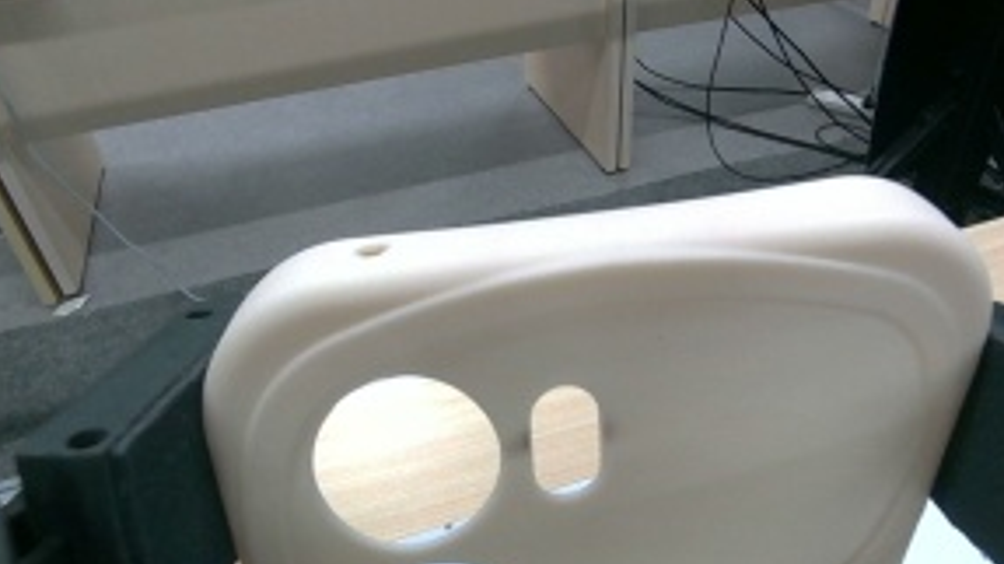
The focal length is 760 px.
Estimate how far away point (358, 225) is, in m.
1.671
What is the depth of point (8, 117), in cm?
128.4
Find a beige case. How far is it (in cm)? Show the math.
Position in the image: (760, 320)
Endpoints: (215, 450), (949, 429)
Size in the image = √((949 − 215)² + (450 − 429)²) = 734 px
Real size ≈ 7.9 cm
Depth = focal length × real size ÷ size in the image = 760 × 7.9 ÷ 734 = 8.2 cm
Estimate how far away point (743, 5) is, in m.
1.616
